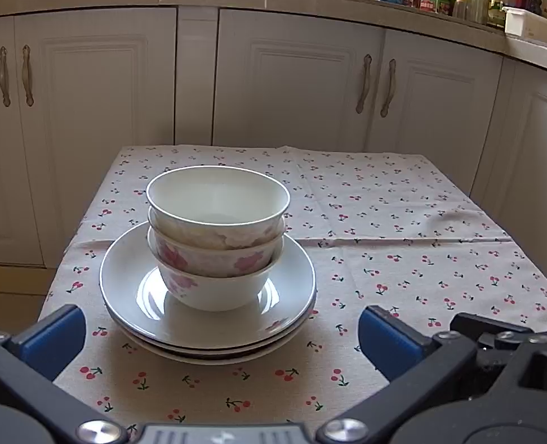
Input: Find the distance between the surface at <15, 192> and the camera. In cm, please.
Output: It's about 91.3 cm away.
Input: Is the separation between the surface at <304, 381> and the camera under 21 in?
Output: Yes.
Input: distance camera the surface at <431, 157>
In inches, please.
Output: Around 42.0 in.
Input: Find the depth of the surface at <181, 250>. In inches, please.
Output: 11.2 in or so.
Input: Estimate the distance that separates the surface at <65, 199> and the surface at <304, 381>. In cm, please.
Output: Best guess: 85.6 cm.
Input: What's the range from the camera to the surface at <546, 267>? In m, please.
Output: Looks like 0.849 m.
